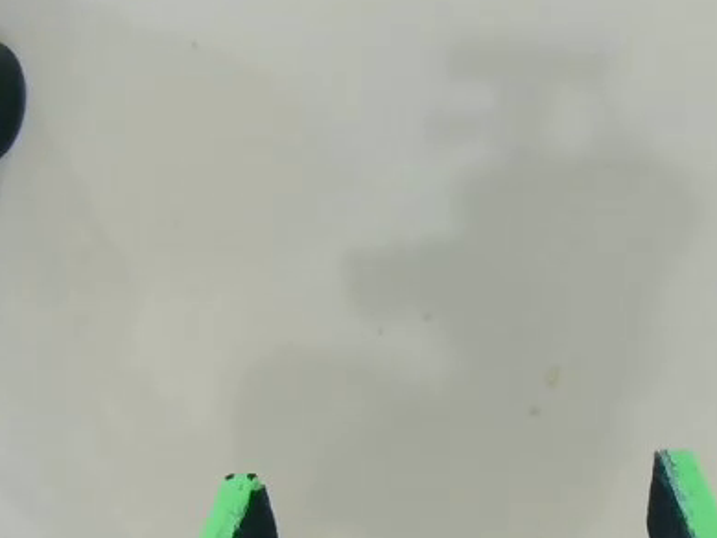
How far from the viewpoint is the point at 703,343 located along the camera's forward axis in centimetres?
33.3

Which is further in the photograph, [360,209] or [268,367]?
[268,367]

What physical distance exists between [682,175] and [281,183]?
0.211 meters

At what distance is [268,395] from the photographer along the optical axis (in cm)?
37.4

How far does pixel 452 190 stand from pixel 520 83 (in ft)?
0.214

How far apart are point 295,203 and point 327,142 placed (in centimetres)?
3.6

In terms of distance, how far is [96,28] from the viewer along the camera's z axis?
1.150ft

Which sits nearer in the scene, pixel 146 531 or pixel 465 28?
pixel 465 28

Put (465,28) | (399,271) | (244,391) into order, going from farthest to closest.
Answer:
(244,391) > (399,271) > (465,28)

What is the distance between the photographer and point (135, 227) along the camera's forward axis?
36.8cm

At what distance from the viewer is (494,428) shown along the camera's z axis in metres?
0.358

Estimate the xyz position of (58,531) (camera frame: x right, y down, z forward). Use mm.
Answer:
(-220, 179, 420)

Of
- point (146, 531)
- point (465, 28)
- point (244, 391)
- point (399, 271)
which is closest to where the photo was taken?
point (465, 28)

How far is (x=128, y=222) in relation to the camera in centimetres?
36.8

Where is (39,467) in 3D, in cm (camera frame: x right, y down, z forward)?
(-22.2, 12.9, 41.1)

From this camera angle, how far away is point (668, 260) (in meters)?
0.328

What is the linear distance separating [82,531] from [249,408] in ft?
0.559

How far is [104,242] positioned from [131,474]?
0.147 metres

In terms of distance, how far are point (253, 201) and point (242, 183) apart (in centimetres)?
1.2

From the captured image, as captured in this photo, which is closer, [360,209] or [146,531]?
[360,209]

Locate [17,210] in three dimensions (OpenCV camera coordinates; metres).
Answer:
(-0.211, -0.039, 0.378)

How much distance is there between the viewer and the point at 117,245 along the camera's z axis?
1.218ft

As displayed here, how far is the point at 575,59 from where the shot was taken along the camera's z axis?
317 mm
